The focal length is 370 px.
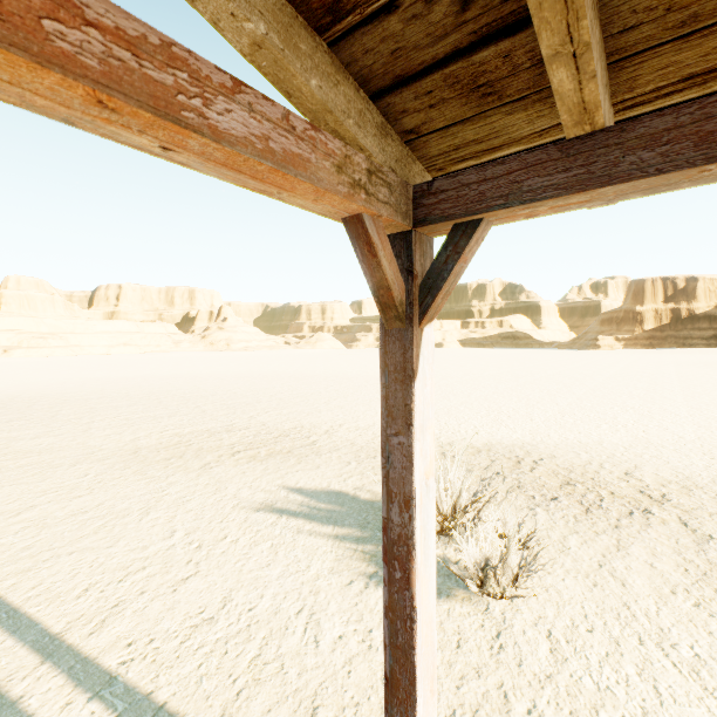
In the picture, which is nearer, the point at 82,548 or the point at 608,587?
the point at 608,587

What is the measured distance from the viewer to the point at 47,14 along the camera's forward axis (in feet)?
2.06

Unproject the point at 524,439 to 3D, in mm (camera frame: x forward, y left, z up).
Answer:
(9687, -4329, -2126)

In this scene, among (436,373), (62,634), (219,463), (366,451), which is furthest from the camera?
(436,373)

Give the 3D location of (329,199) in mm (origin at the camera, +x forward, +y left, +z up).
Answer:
(1205, 91, 508)

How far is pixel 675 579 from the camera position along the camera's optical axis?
157 inches

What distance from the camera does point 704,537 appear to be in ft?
15.8

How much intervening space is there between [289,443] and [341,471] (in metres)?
2.58

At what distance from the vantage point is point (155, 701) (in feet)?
9.04

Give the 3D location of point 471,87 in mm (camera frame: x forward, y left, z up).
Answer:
(1239, -376, 898)

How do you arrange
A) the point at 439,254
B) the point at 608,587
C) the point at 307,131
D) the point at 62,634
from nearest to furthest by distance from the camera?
the point at 307,131 → the point at 439,254 → the point at 62,634 → the point at 608,587

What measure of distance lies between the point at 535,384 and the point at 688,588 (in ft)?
61.9

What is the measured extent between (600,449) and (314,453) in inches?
266

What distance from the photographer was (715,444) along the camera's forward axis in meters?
9.00

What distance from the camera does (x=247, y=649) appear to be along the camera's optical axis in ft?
10.5

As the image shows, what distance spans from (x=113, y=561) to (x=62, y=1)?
551cm

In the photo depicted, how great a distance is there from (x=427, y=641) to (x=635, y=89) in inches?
86.9

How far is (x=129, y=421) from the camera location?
1277cm

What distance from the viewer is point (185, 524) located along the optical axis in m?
5.44

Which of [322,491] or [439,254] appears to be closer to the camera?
[439,254]

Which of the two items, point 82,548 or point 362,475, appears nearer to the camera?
point 82,548

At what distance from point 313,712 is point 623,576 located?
11.6 ft

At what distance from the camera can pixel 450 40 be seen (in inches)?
43.4
